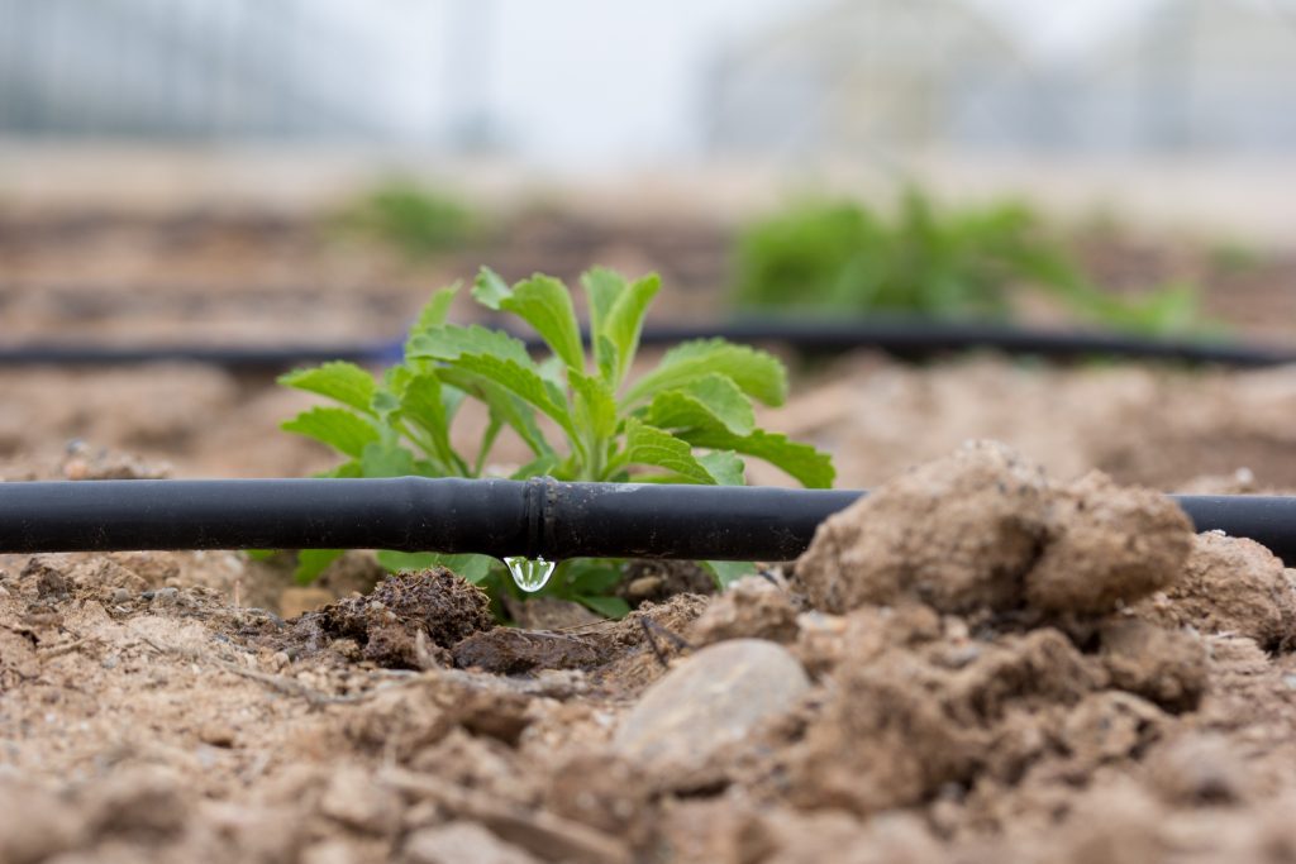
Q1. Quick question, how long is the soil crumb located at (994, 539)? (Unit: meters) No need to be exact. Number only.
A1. 0.08

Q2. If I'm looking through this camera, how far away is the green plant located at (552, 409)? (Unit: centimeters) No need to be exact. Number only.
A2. 49

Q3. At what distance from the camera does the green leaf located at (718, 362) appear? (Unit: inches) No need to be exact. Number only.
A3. 20

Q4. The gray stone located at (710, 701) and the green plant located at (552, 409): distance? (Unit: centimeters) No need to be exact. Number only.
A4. 12

